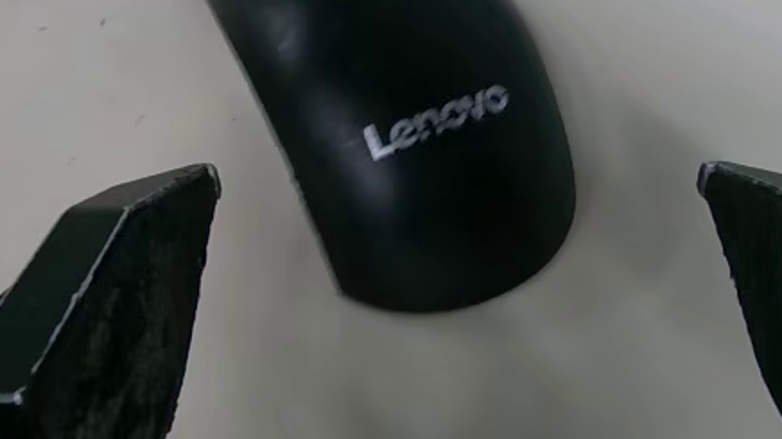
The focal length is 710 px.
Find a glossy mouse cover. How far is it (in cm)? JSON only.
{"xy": [390, 61], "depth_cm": 12.7}
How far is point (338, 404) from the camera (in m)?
0.116
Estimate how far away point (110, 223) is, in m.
0.070
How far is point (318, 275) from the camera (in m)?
0.133
